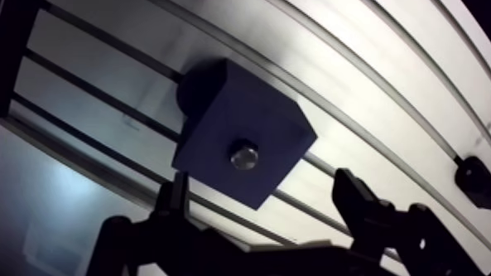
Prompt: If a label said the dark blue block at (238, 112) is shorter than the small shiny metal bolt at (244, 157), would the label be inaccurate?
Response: Yes

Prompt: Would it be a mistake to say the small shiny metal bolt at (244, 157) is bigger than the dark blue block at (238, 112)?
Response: Yes

